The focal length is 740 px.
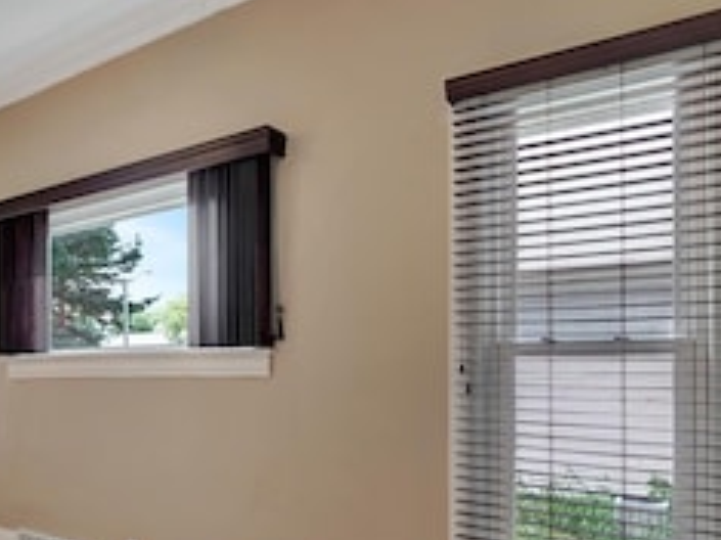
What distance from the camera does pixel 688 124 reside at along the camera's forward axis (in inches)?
102

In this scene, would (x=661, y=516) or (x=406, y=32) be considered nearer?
(x=661, y=516)

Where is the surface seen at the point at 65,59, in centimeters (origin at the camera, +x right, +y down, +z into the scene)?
(-162, -115, 388)

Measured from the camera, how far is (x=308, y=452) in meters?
3.03

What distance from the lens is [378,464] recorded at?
288 cm

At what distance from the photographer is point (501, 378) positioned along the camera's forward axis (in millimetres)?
2733

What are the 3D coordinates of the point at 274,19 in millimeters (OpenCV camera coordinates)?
(-425, -1073, 3372)

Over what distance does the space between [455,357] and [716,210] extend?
0.85 m

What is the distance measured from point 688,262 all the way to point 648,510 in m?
0.76

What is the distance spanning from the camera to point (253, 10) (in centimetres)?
344

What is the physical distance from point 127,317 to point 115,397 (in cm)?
43

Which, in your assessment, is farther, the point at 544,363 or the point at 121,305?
the point at 121,305

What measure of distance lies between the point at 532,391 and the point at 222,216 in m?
1.49

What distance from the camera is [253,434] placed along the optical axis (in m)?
3.18

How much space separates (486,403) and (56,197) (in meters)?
2.55

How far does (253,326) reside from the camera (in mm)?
3174

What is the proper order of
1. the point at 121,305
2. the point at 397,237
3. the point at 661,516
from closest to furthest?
1. the point at 661,516
2. the point at 397,237
3. the point at 121,305

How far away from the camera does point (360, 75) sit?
3.12 m

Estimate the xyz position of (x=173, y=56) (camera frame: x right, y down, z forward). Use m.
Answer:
(-0.95, -1.04, 3.63)

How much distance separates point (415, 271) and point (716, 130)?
3.12 ft

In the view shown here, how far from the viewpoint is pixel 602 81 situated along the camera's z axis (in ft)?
8.93

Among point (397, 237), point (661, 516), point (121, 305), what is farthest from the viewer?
point (121, 305)
